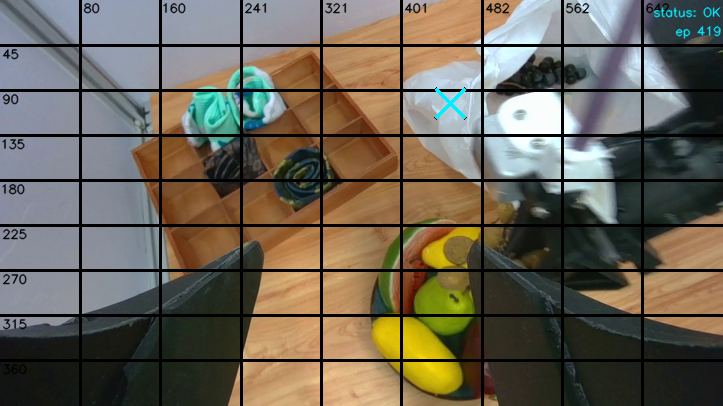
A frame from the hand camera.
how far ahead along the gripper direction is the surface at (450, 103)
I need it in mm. 288 millimetres.
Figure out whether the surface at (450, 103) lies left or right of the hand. Right.
